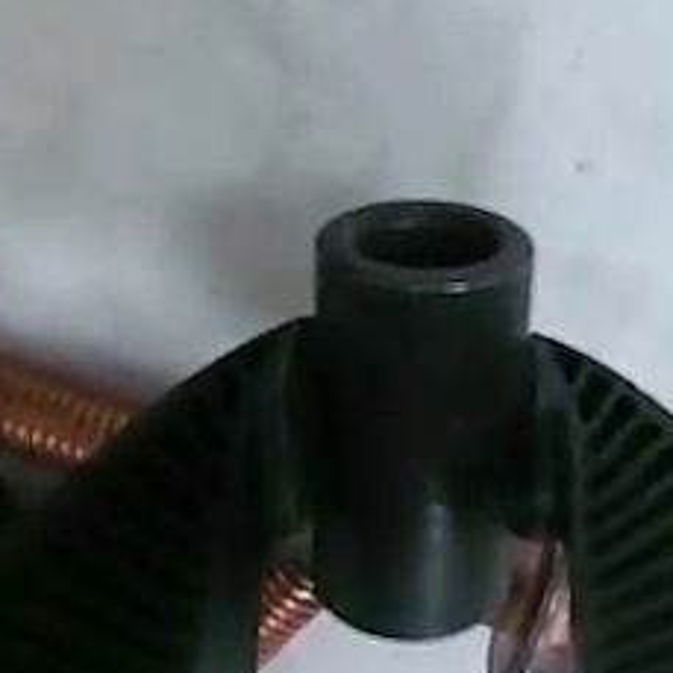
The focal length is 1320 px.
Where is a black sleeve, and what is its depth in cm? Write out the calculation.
Location: (421, 415)
Edge pixels: (414, 201), (414, 639)
Size in pixels = 639 − 201 = 438 px
Real size ≈ 4.1 cm
Distance from the camera = focal length × real size / size in pixels = 1320 × 4.1 / 438 = 12.4 cm
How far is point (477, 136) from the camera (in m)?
0.128
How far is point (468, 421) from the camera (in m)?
0.115
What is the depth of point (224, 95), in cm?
12.7
